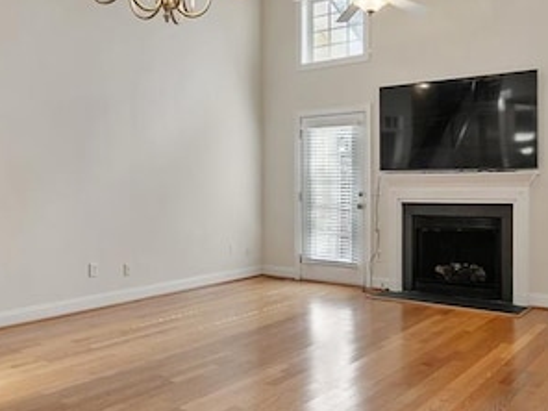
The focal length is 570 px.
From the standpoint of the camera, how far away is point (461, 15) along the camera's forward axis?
6.06 m

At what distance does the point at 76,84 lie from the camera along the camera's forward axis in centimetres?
554

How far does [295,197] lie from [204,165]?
1315 mm

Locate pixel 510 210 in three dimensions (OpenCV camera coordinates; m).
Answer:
(2.43, 0.05, 5.82)

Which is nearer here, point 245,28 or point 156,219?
point 156,219

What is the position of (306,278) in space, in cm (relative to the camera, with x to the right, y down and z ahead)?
(43, 96, 742)

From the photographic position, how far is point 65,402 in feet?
10.6

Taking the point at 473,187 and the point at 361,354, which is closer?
the point at 361,354

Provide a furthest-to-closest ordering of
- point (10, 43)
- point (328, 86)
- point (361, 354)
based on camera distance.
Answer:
point (328, 86)
point (10, 43)
point (361, 354)

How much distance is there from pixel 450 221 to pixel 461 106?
4.10ft

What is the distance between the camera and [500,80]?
578 centimetres

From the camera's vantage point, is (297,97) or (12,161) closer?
(12,161)

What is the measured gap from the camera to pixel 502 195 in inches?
229

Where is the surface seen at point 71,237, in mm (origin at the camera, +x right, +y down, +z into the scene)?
(-1977, 314, 5538)

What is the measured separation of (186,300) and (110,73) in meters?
2.52

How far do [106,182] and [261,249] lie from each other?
8.87ft

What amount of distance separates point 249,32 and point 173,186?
2495 mm

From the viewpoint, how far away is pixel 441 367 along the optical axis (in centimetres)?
378

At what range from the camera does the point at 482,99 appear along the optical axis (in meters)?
5.90

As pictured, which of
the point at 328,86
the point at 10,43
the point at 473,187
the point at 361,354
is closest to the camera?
the point at 361,354

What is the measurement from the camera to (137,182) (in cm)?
616

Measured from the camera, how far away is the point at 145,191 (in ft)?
20.5

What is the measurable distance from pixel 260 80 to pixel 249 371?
4.93 metres
